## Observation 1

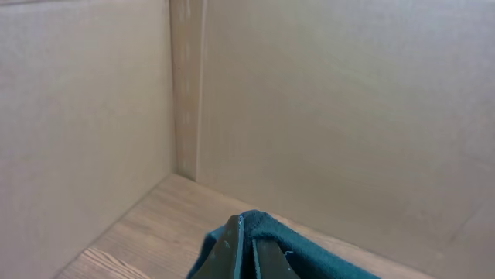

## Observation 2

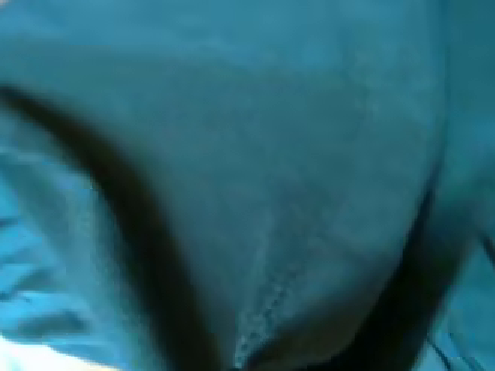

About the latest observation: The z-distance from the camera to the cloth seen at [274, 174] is 173 mm.
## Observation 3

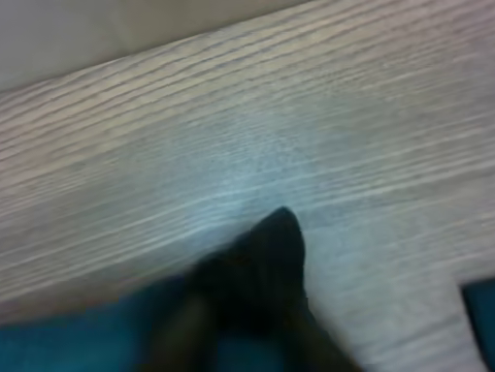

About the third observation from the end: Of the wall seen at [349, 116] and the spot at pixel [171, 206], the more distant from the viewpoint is the spot at pixel [171, 206].
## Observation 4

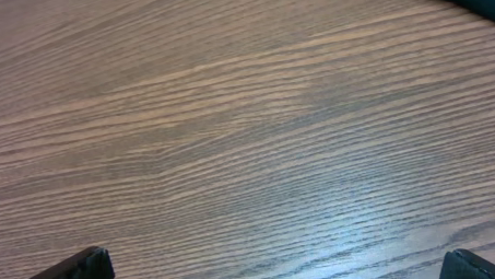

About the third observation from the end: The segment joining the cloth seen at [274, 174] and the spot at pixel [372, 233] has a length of 41 mm.
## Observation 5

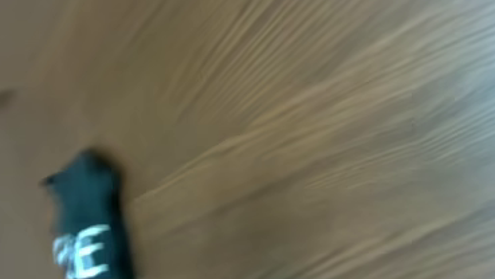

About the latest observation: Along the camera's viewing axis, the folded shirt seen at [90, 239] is 770 mm out.
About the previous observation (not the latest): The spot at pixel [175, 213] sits 227 mm from the camera.
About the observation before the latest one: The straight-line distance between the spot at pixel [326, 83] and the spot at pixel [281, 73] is 36 mm.
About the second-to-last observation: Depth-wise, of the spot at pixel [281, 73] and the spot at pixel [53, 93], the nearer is the spot at pixel [281, 73].
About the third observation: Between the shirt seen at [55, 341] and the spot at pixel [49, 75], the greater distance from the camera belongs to the spot at pixel [49, 75].
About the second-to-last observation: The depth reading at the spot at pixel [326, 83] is 245 mm.
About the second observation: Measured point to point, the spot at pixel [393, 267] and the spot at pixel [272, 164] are 54 mm apart.
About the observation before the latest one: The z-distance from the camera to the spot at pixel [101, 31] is 364 mm.
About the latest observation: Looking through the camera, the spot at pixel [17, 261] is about 1012 mm away.
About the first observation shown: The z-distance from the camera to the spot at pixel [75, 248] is 674 mm.
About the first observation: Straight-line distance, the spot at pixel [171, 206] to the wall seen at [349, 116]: 644 mm.
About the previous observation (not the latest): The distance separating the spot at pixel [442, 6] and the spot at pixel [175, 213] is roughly 239 mm.
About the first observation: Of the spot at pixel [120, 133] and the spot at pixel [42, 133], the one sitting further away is the spot at pixel [120, 133].
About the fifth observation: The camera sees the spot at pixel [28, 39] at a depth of 871 mm.
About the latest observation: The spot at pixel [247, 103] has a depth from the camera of 507 mm.
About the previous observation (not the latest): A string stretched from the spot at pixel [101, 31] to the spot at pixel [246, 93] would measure 191 mm.
